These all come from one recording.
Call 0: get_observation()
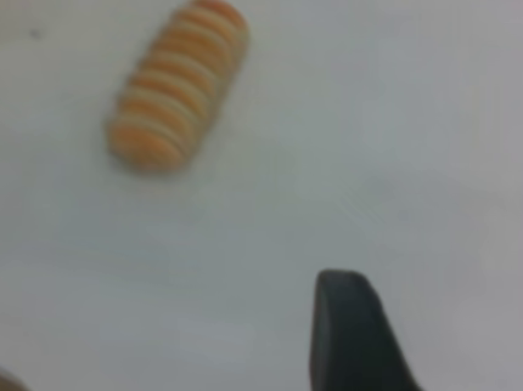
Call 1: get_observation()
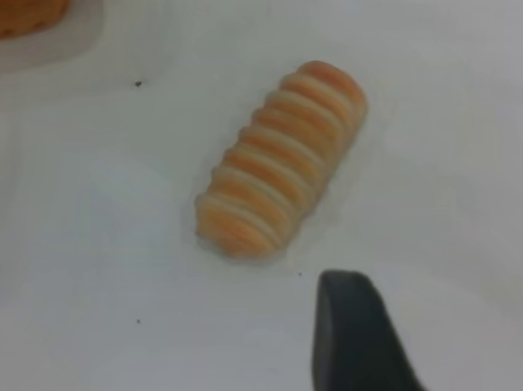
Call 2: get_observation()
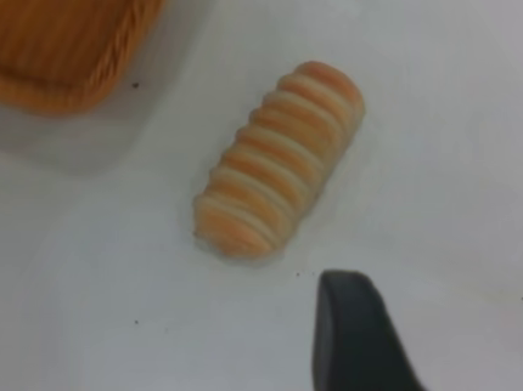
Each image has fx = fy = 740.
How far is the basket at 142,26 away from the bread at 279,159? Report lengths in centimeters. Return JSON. {"value_cm": 11.7}
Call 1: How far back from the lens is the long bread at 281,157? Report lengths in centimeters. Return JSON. {"value_cm": 45.3}
